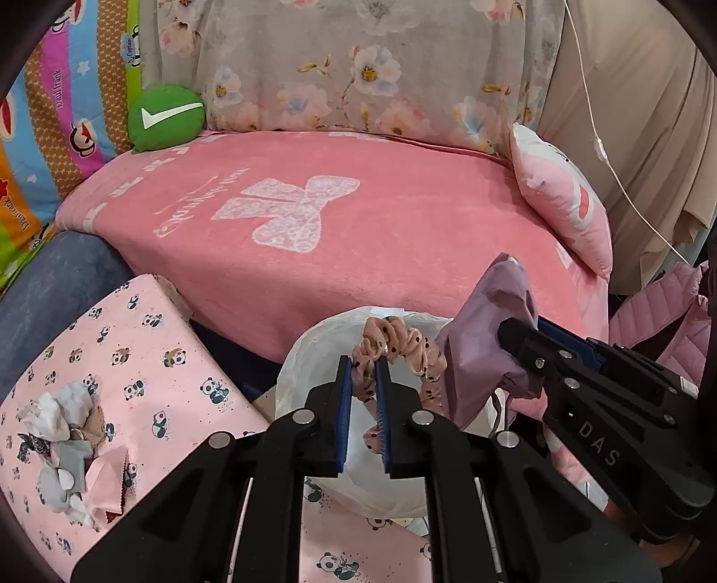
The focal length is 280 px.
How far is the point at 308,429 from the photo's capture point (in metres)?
0.071

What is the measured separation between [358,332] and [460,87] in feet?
2.522

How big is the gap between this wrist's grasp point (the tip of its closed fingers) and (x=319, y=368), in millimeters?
217

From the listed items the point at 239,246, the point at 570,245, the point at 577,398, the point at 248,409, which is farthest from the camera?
the point at 570,245

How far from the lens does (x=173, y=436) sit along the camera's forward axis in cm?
21.6

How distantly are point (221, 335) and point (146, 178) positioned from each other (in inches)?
20.81

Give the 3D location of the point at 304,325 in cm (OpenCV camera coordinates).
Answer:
(-9.2, 4.8, 40.6)

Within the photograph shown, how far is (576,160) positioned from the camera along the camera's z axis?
0.614m

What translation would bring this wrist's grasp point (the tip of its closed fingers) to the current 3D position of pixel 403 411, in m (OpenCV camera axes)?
(0.013, 0.003, -0.048)

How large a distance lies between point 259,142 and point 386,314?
0.739 m

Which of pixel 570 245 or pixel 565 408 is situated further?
pixel 570 245

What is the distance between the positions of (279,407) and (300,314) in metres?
0.171

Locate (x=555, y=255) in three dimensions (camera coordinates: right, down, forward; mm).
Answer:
(386, -79, 461)

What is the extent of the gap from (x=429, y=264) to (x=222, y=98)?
1.011m

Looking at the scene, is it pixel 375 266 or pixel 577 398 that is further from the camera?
pixel 375 266

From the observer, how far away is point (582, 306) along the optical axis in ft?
1.794

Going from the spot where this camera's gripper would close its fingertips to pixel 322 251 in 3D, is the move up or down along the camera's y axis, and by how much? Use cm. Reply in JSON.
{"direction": "up", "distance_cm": 9.5}

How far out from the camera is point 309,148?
2.261 ft

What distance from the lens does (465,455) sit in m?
0.059

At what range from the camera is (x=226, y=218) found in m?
0.416

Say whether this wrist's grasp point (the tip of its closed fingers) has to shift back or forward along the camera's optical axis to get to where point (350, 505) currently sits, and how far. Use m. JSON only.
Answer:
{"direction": "forward", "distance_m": 0.057}

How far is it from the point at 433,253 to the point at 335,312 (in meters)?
0.170

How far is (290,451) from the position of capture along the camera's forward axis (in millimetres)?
61

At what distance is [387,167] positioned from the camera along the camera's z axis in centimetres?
61.7

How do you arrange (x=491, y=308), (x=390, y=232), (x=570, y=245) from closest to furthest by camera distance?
(x=491, y=308), (x=390, y=232), (x=570, y=245)

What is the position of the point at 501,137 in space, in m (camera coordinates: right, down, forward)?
(0.432, -0.499, 0.696)

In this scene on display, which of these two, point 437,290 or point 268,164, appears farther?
point 268,164
